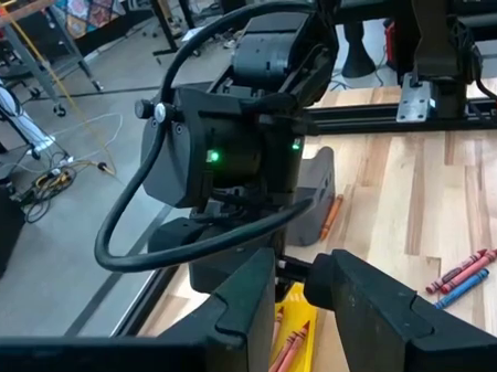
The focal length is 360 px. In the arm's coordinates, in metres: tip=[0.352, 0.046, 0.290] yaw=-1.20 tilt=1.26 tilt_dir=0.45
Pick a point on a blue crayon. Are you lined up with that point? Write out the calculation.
Blue crayon: pixel (478, 277)
Spot straight below the gripper: below the picture
Error right in the picture ~ 0.159 m
Error up in the picture ~ 0.188 m
Picture right, in the arm's axes = (cos(yaw), sin(yaw)) = (cos(-1.20), sin(-1.20)) = (0.362, -0.932)
Picture up, in the arm's axes = (-sin(yaw), cos(yaw)) = (0.932, 0.362)
Move = error right * picture right + error up * picture up = 0.159 * (0.362, -0.932) + 0.188 * (0.932, 0.362) = (0.233, -0.080) m
Target = tip + move = (0.352, 0.046) + (0.233, -0.080) = (0.585, -0.034) m
Length of the move = sqrt(0.233**2 + (-0.080)**2) = 0.246 m
Lined up (within 0.02 m)? 0.246 >= 0.02, so no
